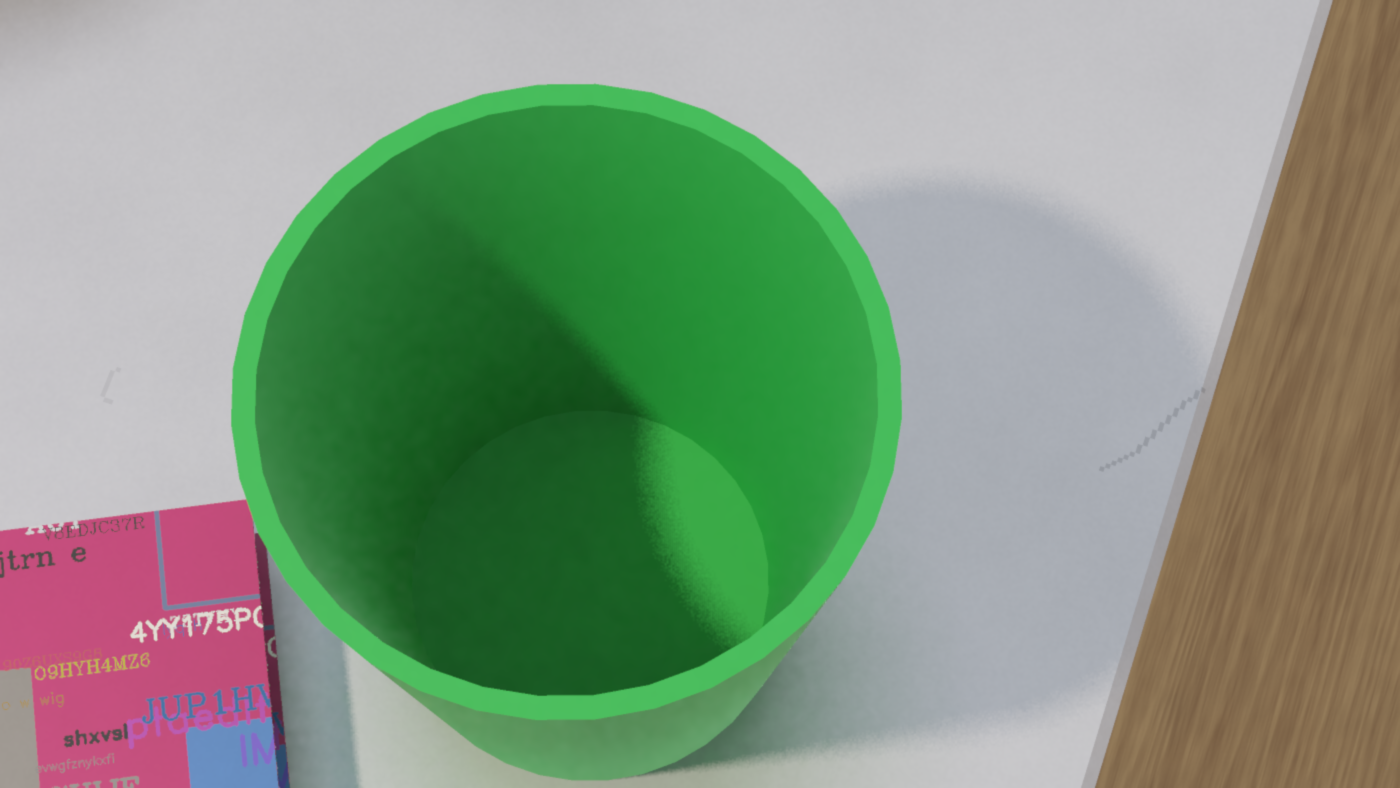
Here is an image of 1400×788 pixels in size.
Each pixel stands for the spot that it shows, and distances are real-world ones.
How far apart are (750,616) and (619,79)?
90 mm

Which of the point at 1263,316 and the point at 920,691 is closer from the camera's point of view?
the point at 920,691

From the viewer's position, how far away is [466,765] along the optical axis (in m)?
0.530

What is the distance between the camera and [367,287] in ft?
1.576

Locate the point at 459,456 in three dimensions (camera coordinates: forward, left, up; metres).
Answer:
(0.538, 0.036, -0.009)

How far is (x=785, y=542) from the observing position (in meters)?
0.519

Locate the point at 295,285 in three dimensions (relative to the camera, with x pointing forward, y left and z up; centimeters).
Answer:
(46.1, 5.2, 1.4)

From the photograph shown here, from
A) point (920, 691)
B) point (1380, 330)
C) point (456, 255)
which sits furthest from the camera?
point (1380, 330)

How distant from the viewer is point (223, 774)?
1.676 feet

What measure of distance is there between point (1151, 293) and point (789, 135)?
6.1cm

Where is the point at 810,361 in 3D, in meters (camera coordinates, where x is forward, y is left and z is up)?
(0.485, -0.015, 0.004)

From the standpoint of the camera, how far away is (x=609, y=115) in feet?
1.528

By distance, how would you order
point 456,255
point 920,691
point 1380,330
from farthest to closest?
point 1380,330
point 920,691
point 456,255

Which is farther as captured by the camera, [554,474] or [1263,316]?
[1263,316]

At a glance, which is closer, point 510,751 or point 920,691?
point 510,751

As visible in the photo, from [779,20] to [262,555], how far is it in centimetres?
11.7

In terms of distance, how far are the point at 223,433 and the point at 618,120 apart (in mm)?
109

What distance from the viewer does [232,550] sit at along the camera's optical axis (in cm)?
52.1

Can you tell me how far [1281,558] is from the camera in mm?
1347

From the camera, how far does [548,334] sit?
520 mm

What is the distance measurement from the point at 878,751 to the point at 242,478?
0.406 ft

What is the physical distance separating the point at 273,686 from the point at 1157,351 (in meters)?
0.142

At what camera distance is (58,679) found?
0.515m
